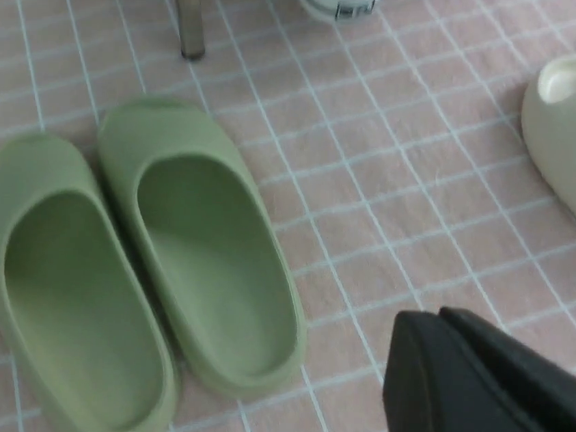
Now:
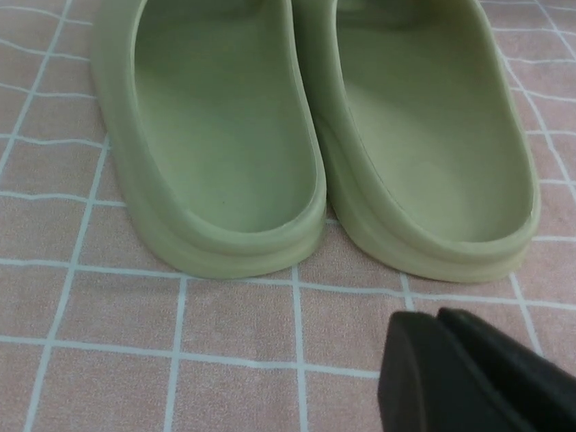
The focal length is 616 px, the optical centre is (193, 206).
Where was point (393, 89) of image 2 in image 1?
[198, 233]
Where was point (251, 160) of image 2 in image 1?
[117, 349]
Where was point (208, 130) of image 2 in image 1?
[81, 329]
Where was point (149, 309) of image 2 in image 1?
out of view
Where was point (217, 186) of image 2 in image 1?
[100, 381]
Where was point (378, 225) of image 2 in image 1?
[209, 376]
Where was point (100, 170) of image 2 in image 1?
[16, 382]
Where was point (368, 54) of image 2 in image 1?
[175, 201]
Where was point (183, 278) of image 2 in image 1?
out of view
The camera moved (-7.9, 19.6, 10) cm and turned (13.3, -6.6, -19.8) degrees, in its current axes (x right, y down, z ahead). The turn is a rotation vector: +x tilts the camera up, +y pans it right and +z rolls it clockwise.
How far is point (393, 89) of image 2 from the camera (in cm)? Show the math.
In image 1: (198, 233)
Lens distortion: small
Without the rotation = (198, 233) rotated by (-13.3, 6.6, 19.8) degrees = (235, 391)
Disparity in y = 391 - 89 = 302 px
Pixels from centre = 391 - 206 = 185 px
Depth = (focal length * move down - pixels from centre * move ahead) / disparity = (616 * 19.6 - 185 * 10) / 302 = (12073.6 - 1850) / 302 = 10223.6 / 302 = 33.9 cm
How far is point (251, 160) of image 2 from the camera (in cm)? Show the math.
In image 1: (117, 349)
Lens distortion: small
Without the rotation = (117, 349) rotated by (-13.3, 6.6, 19.8) degrees = (112, 480)
Disparity in y = 480 - 160 = 320 px
Pixels from centre = 480 - 206 = 274 px
Depth = (focal length * move down - pixels from centre * move ahead) / disparity = (616 * 19.6 - 274 * 10) / 320 = (12073.6 - 2740) / 320 = 9333.6 / 320 = 29.2 cm
